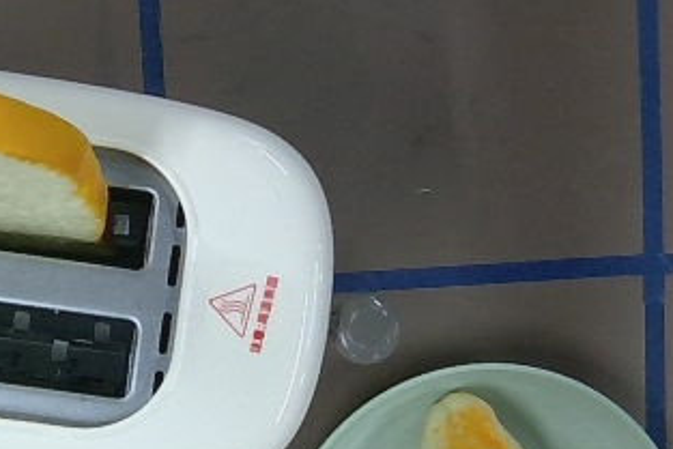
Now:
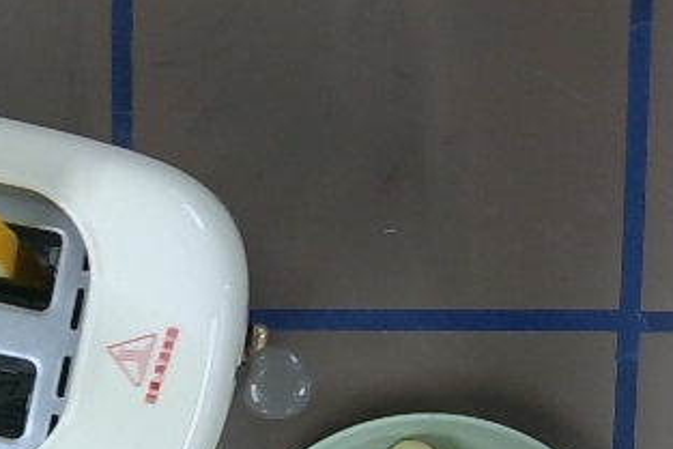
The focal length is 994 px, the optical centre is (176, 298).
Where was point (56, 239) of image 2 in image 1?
[147, 199]
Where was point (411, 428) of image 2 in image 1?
[457, 381]
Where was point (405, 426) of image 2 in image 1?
[451, 379]
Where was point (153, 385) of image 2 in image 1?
[257, 334]
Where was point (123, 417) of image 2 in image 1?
[229, 368]
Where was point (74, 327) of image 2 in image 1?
[172, 284]
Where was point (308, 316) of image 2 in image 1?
[349, 279]
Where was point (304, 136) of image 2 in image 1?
[334, 102]
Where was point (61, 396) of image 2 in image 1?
[164, 352]
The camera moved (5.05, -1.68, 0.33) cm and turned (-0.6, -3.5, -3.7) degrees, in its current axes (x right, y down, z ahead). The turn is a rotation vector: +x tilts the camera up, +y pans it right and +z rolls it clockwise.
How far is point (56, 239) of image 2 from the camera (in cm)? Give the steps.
In image 1: (147, 199)
Lens distortion: small
With the camera's turn undone = (147, 199) rotated by (0.6, 3.5, 3.7) degrees = (214, 189)
Parallax in x = 214 − 56 = 158 px
Pixels from centre = 214 − 176 = 38 px
Depth = (focal length × move right − pixels from centre × move ahead) ÷ parallax = (994 × 5.05 − 38 × 0.33) ÷ 158 = (5019.7 − 12.54) ÷ 158 = 5007.16 ÷ 158 = 31.7 cm
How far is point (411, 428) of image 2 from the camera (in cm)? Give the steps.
In image 1: (457, 381)
Lens distortion: small
With the camera's turn undone = (457, 381) rotated by (0.6, 3.5, 3.7) degrees = (518, 392)
Parallax in x = 518 − 411 = 107 px
Pixels from centre = 518 − 176 = 342 px
Depth = (focal length × move right − pixels from centre × move ahead) ÷ parallax = (994 × 5.05 − 342 × 0.33) ÷ 107 = (5019.7 − 112.86) ÷ 107 = 4906.84 ÷ 107 = 45.9 cm
